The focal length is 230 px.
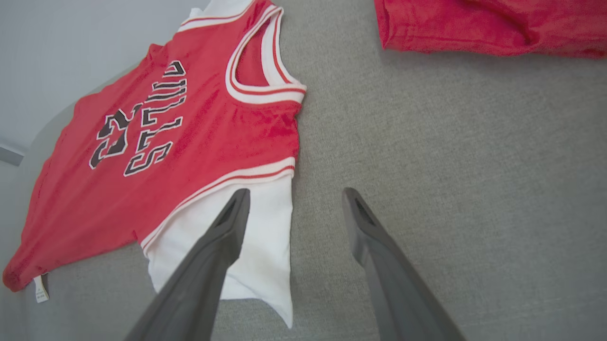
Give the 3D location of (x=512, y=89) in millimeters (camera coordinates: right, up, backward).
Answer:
(142, 54, -152)

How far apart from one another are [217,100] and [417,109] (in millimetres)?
187

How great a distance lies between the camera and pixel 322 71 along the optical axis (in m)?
0.210

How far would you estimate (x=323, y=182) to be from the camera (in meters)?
0.175

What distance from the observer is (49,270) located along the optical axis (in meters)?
0.259

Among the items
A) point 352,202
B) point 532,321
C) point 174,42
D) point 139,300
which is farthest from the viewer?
point 174,42

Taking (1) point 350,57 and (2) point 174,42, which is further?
(2) point 174,42

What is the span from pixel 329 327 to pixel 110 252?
8.91 inches

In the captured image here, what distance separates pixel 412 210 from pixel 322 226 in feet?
0.200

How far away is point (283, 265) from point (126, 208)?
18.1cm

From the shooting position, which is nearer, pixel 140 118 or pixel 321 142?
pixel 321 142

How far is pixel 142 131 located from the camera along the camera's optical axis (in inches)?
10.43

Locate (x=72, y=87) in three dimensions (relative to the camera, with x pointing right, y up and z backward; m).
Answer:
(-0.647, 0.230, -0.627)

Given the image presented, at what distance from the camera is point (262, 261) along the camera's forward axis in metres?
0.169

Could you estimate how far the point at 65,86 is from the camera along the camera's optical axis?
622 millimetres

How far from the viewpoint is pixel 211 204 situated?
18.5 centimetres

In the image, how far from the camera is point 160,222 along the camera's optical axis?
7.81 inches

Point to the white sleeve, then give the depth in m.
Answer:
[255,246], 0.174 m
